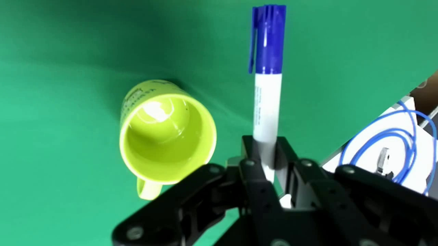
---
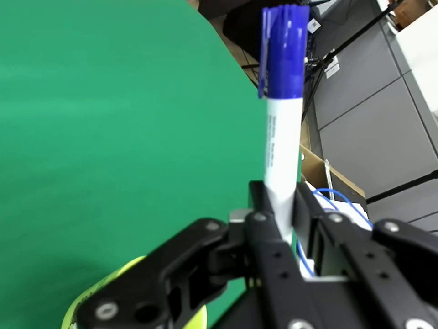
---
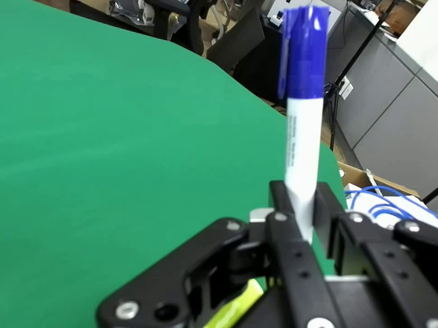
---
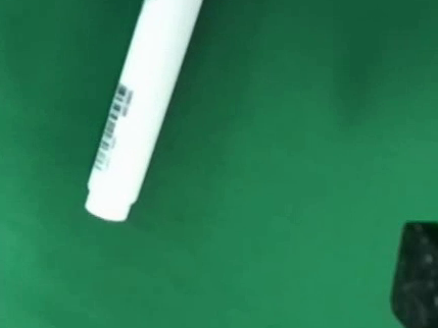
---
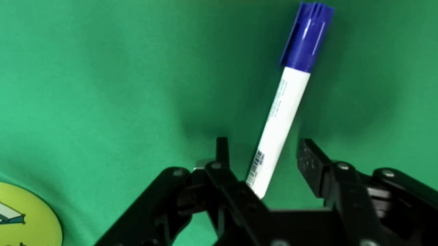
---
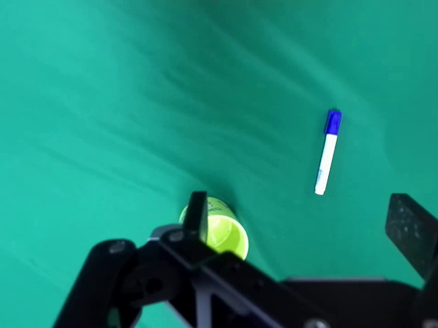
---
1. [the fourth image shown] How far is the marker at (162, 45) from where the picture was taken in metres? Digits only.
0.206
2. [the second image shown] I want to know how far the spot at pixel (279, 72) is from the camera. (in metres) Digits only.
0.143
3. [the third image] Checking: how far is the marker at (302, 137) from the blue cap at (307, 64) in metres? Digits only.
0.031
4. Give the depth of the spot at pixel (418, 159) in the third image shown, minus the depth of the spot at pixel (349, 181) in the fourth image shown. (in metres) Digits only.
1.704
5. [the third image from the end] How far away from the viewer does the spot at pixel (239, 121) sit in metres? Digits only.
0.233
